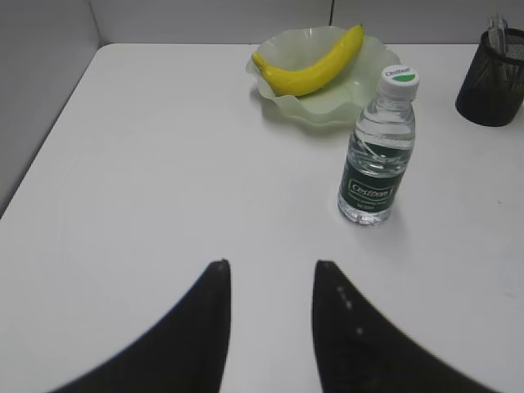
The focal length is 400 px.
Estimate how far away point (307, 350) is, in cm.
34.6
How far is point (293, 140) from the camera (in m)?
0.530
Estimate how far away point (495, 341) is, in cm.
35.1
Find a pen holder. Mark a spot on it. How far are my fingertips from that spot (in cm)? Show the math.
Where the fingertips would meet: pixel (271, 300), depth ≈ 12.0 cm
Pen holder: pixel (491, 82), depth ≈ 51.2 cm
Forward = object depth - fingertip depth = 51.2 - 12.0 = 39.2 cm
Right of the fingertips ≈ 28.6 cm
Down from the fingertips ≈ -16.0 cm
Straight-line distance = sqrt(forward^2 + right^2 + down^2) = sqrt(39.2^2 + 28.6^2 + (-16.0)^2) = 51.1 cm
